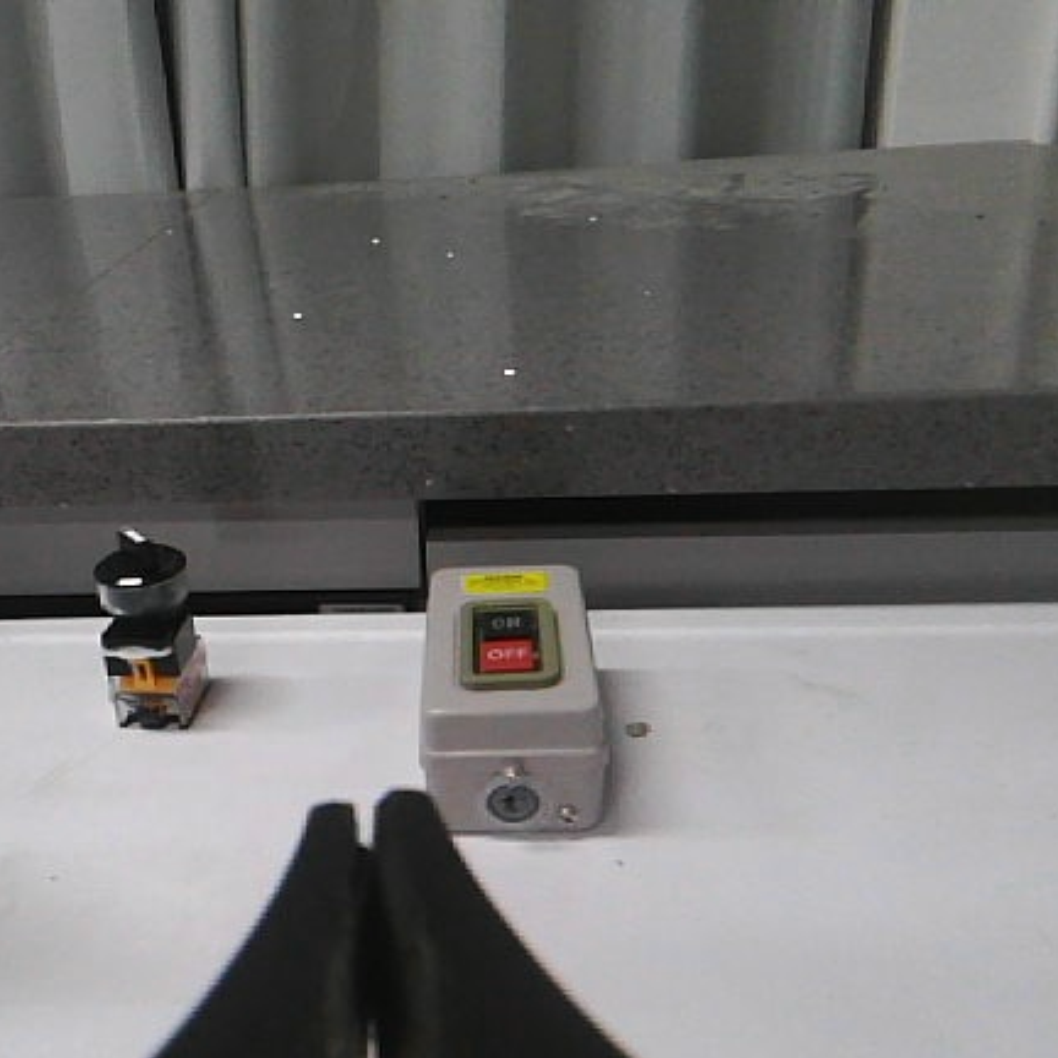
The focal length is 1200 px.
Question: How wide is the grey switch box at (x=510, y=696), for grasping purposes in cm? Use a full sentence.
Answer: A gripper closing on the grey switch box at (x=510, y=696) needs an opening of about 5.5 centimetres.

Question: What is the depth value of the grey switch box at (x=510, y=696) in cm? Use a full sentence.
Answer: Relative to the camera, the grey switch box at (x=510, y=696) sits at a depth of 37.9 centimetres.

